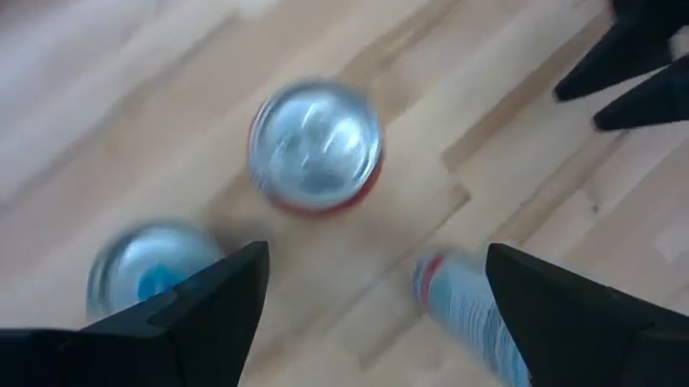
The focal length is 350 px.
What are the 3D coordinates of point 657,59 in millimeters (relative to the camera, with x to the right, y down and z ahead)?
(187, -83, 208)

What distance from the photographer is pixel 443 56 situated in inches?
10.91

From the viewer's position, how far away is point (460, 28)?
0.280 meters

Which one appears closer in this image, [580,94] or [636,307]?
[636,307]

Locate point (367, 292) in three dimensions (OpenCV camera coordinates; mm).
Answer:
(15, 73, 267)

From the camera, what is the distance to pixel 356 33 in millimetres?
275

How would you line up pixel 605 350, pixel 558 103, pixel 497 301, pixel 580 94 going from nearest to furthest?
pixel 605 350
pixel 497 301
pixel 580 94
pixel 558 103

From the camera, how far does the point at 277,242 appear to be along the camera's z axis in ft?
0.858

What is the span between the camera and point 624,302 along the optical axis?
68 millimetres

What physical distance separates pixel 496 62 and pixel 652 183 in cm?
16.9

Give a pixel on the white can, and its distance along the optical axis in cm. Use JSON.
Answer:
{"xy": [474, 316], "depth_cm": 16.4}

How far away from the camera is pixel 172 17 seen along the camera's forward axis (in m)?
0.263

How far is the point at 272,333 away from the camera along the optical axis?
0.260m

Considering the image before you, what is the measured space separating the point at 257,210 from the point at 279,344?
0.335 feet

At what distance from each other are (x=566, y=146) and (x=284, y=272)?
250 millimetres

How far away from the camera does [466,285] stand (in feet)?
0.620

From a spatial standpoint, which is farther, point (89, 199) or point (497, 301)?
point (89, 199)

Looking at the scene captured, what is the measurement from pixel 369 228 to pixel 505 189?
0.114 meters
